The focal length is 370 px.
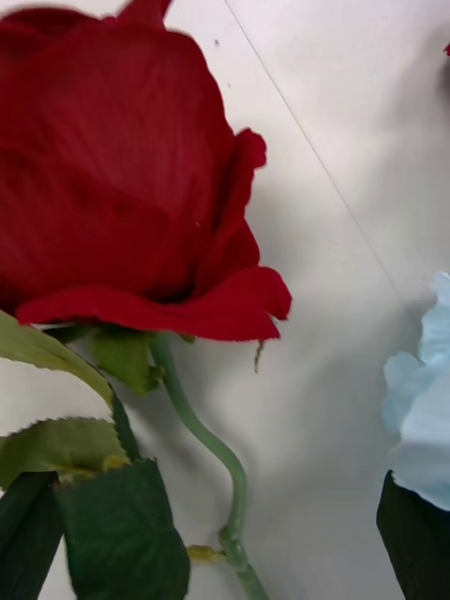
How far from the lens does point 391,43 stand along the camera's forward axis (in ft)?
0.46

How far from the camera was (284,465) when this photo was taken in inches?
5.04

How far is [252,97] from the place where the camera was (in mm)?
131

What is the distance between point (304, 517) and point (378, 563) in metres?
0.03

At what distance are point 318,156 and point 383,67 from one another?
0.04 meters

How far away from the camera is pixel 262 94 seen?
0.430ft

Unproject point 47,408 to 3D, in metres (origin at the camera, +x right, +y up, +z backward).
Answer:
(-0.057, -0.035, -0.118)

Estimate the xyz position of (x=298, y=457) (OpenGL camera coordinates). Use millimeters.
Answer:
(27, -56, -129)

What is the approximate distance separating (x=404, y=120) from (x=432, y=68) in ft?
0.08

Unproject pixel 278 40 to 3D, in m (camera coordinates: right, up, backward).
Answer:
(0.020, 0.095, -0.133)

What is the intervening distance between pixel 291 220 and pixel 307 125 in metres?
0.04

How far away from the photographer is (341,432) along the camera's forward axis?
13.1 centimetres

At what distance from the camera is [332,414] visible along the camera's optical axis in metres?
0.13

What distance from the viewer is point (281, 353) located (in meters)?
0.13

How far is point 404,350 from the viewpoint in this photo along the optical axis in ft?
0.44

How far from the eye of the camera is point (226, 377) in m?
0.13

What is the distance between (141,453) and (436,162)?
152 mm

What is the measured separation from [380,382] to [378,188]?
0.07m
